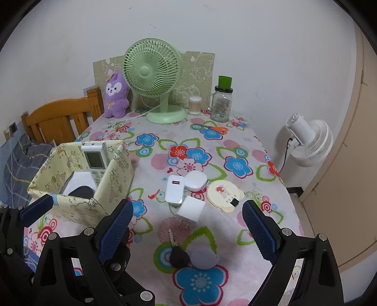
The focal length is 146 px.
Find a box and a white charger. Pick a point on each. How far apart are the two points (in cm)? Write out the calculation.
Box: at (115, 181), depth: about 22.6 cm
White charger: at (174, 192), depth: about 23.4 cm
Offset across the image: about 10.3 cm
Depth offset = 23.4 - 22.6 = 0.8 cm
Distance = sqrt(offset across the image^2 + depth offset^2) = sqrt(10.3^2 + 0.8^2) = 10.3 cm
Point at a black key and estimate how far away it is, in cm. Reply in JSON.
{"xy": [179, 255], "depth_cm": 19.6}
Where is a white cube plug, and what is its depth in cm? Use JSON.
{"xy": [191, 210], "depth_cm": 24.4}
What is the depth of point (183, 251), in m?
0.204
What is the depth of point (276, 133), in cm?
74.3
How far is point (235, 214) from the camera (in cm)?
26.2
